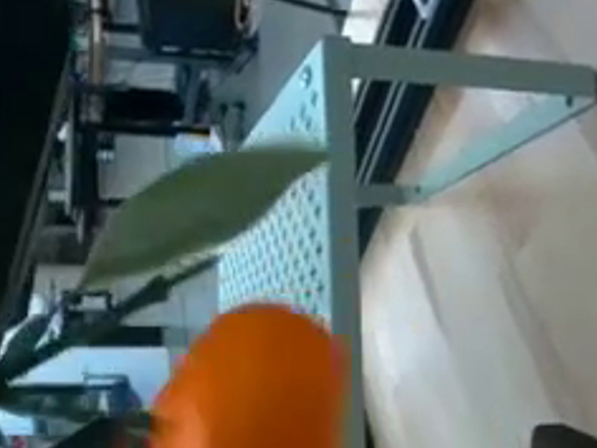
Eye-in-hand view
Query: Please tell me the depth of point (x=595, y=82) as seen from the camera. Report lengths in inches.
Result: 15.2 inches.
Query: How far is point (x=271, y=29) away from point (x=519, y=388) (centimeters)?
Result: 386.8 centimeters.
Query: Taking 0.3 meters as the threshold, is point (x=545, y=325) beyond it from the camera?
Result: Yes.
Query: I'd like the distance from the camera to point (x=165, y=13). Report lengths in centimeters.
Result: 454.6 centimeters.
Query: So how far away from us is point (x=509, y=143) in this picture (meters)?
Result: 0.455 meters.
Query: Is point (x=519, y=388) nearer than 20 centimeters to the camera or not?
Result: No.
